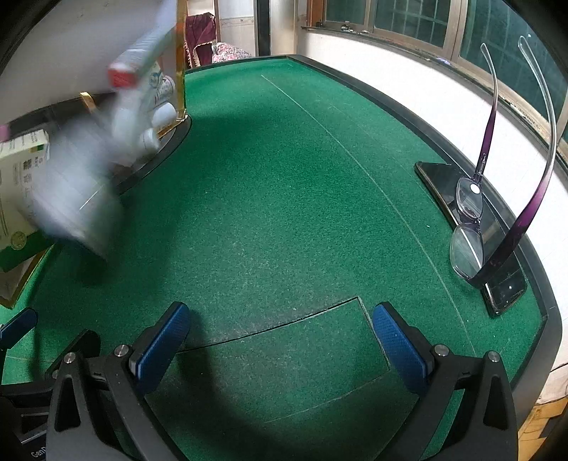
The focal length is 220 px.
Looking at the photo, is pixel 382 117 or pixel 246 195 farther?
pixel 382 117

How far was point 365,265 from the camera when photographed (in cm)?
13.1

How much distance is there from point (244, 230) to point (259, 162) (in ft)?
0.248

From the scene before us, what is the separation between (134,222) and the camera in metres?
0.151

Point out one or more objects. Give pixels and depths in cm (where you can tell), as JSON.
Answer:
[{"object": "phone", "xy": [504, 291]}, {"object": "green table", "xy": [284, 199], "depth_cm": 16.1}]

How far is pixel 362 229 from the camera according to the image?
146 millimetres

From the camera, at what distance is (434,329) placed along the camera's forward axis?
10.5 cm

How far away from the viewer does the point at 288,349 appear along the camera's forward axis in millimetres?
105

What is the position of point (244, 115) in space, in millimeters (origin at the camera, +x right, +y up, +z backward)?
(-48, 160, -244)

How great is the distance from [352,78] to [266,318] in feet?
1.617

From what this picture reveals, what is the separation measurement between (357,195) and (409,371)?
13.3 cm

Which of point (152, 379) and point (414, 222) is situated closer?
point (152, 379)

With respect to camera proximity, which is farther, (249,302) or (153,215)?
(153,215)

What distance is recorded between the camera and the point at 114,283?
0.122 meters

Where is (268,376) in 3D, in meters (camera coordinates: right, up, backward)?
(-0.007, -0.069, -0.096)

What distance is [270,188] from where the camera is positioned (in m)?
0.167

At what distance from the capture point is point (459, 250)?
12.5cm

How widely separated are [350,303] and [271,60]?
652 mm
